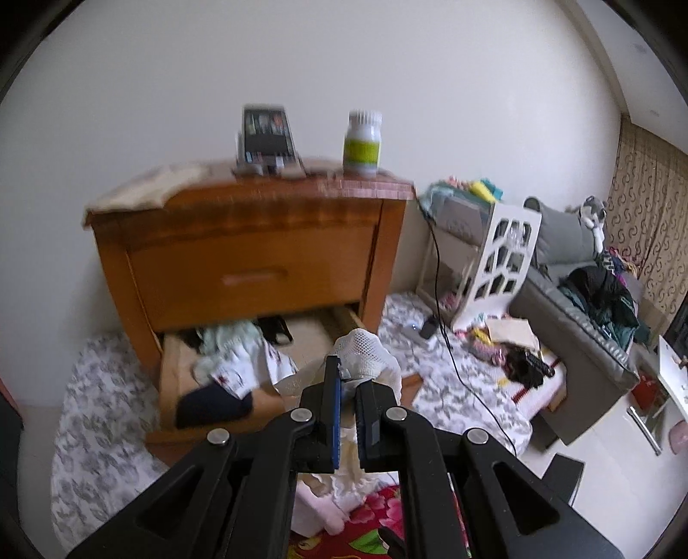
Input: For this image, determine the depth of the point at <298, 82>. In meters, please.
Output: Somewhere near 0.510m.
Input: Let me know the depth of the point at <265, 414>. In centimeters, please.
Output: Looks like 37.3cm.
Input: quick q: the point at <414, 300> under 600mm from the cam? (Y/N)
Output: N
